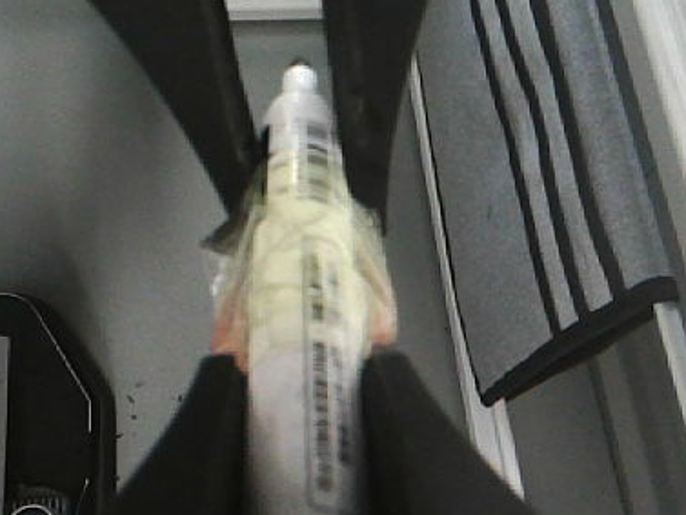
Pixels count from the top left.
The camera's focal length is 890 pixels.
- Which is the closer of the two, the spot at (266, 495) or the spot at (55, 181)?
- the spot at (266, 495)
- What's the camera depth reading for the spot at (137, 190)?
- 1153 millimetres
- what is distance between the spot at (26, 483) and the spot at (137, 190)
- 411 millimetres
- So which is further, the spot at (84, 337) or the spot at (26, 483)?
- the spot at (84, 337)
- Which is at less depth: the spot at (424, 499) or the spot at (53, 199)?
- the spot at (424, 499)
